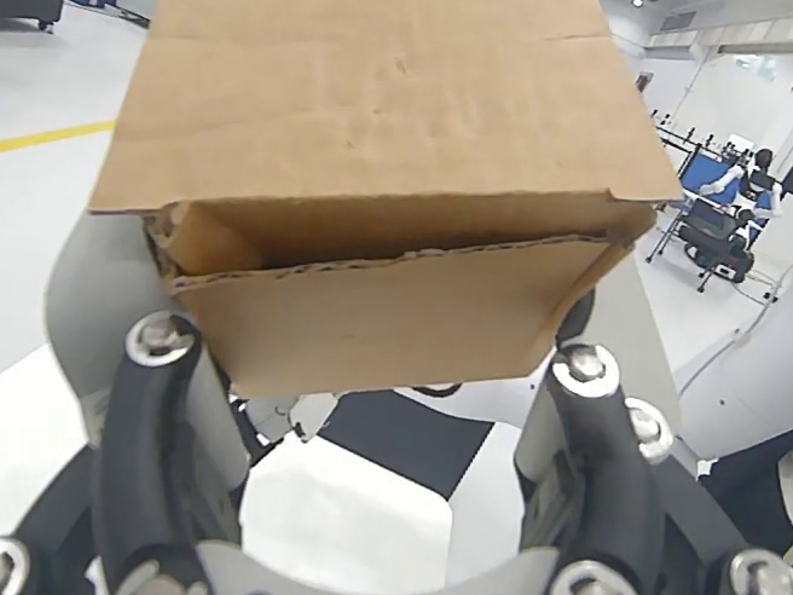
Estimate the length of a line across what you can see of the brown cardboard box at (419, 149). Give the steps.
True span ~ 8.3 cm
Edge pixels: (108, 155), (660, 146)
Apparent span = sqrt((660 - 108)**2 + (155 - 146)**2) = 552 px
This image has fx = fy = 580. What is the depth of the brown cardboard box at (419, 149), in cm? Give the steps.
Depth = focal length * true span / apparent span = 580 * 8.3 / 552 = 8.7 cm
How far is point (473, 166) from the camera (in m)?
0.084
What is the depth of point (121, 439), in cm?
7.8
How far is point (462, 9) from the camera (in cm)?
10.5
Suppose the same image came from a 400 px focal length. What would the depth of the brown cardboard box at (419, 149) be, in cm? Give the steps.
Depth = focal length * true span / apparent span = 400 * 8.3 / 552 = 6.0 cm
